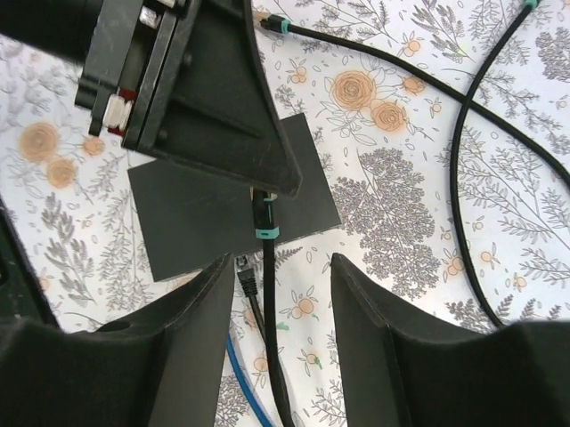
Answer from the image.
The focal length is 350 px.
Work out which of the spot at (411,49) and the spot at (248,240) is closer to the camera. Closer: the spot at (248,240)
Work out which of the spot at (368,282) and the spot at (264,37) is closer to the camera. Closer: the spot at (368,282)
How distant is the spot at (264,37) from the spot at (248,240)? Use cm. It's about 19.9 centimetres.
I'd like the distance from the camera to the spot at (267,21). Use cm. Approximately 32.4 centimetres.
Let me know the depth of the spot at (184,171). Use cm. 29.3 centimetres or so.
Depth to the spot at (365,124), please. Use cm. The depth is 31.5 centimetres.
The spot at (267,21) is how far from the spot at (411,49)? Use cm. approx 13.6 centimetres
